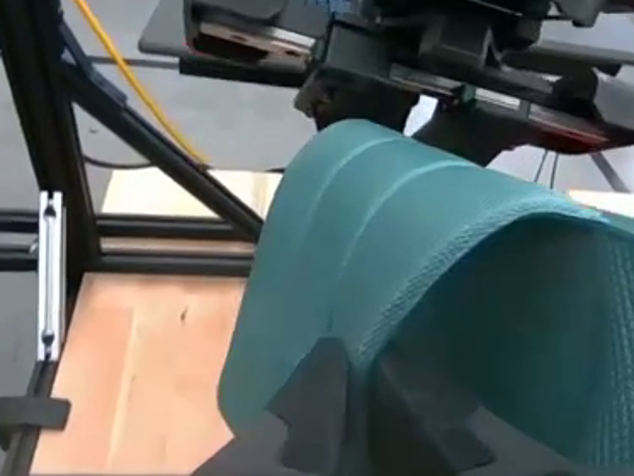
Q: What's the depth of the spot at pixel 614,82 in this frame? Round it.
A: Roughly 8 in from the viewpoint.
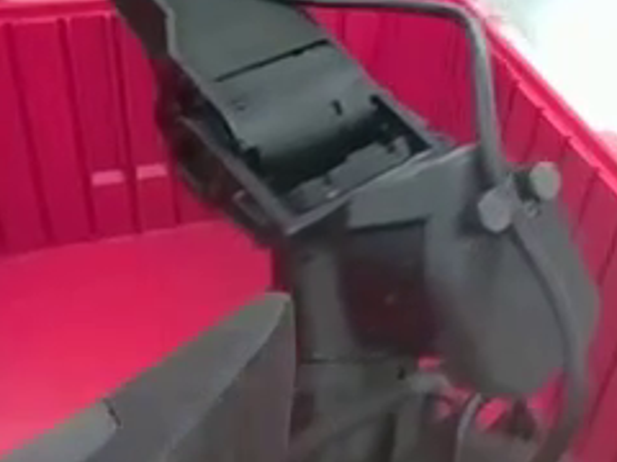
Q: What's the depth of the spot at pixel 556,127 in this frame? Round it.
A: Roughly 19 in from the viewpoint.
